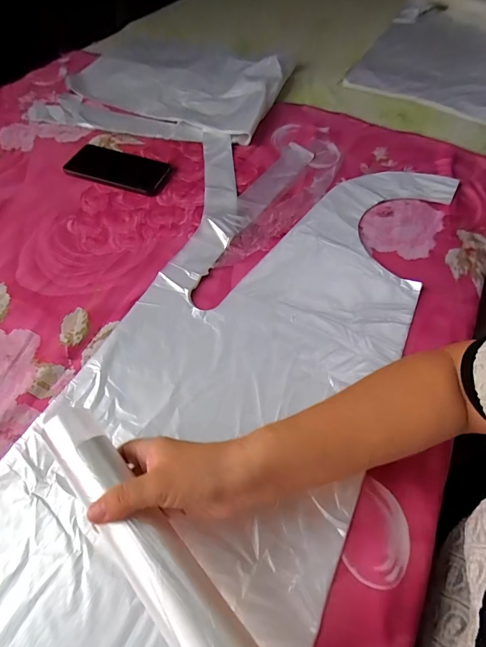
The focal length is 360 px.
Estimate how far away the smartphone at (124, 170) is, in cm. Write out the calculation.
Edges: (70, 158), (167, 182)
Actual size across the line of sight ≈ 16.1 cm
Size in pixels = √((167 - 70)² + (182 - 158)²) = 100 px
Distance from the camera = focal length · actual size / size in pixels = 360 · 16.1 / 100 = 58.0 cm
